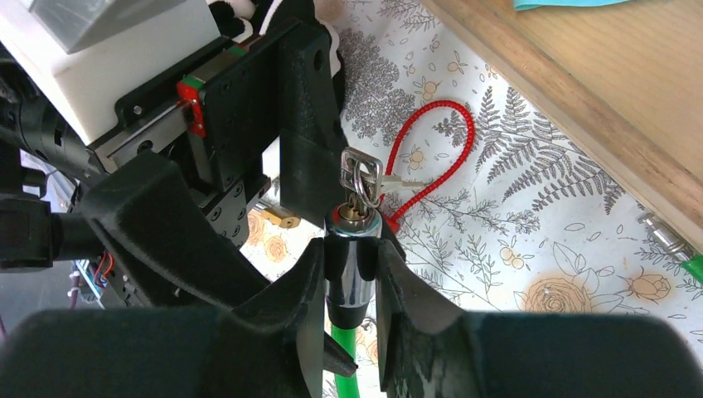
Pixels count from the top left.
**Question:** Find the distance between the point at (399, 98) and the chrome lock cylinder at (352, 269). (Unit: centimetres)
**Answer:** 22.1

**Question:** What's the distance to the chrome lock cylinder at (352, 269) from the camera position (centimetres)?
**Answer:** 13.4

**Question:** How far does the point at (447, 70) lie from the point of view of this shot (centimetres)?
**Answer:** 29.9

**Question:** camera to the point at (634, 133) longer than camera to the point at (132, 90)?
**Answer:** yes

